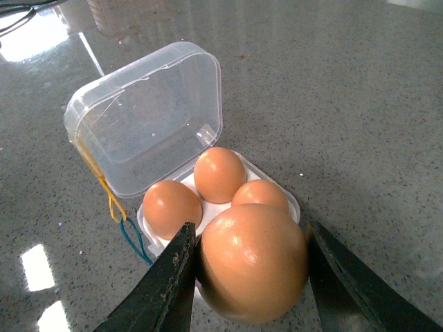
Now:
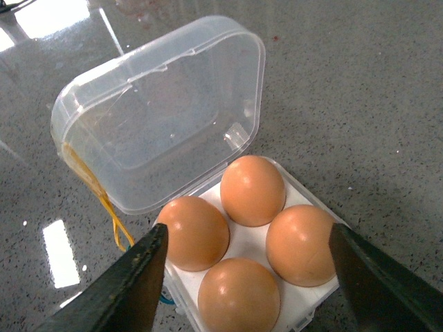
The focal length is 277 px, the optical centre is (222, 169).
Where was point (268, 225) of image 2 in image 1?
[231, 200]
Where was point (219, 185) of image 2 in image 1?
[193, 173]
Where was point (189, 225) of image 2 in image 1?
[169, 202]
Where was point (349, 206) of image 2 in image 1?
[300, 188]
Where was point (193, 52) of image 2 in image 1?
[166, 66]
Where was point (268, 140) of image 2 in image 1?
[236, 140]
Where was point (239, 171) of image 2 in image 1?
[207, 159]
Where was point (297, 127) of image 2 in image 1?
[259, 129]
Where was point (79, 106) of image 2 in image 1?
[85, 107]
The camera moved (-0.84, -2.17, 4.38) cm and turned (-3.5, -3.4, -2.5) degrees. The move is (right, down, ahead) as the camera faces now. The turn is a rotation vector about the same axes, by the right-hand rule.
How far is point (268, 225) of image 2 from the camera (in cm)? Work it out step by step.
Same point in image 1: (231, 200)
Lens distortion: small
Corrected for the turn = (231, 200) rotated by (3.5, 3.4, 2.5) degrees = (246, 184)
Shift in y = 184 - 225 = -41 px
Pixels from centre = 184 - 169 = 15 px
Depth = (focal length · move down - pixels from centre · move ahead) / shift = (277 · (-2.17) - 15 · 4.38) / (-41) = (-601.09 - 65.7) / (-41) = -666.79 / (-41) = 16.3 cm
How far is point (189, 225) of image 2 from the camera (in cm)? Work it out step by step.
Same point in image 1: (169, 202)
Lens distortion: small
Corrected for the turn = (169, 202) rotated by (3.5, 3.4, 2.5) degrees = (185, 183)
Shift in y = 183 - 225 = -42 px
Pixels from centre = 183 - 169 = 14 px
Depth = (focal length · move down - pixels from centre · move ahead) / shift = (277 · (-2.17) - 14 · 4.38) / (-42) = (-601.09 - 61.32) / (-42) = -662.41 / (-42) = 15.8 cm
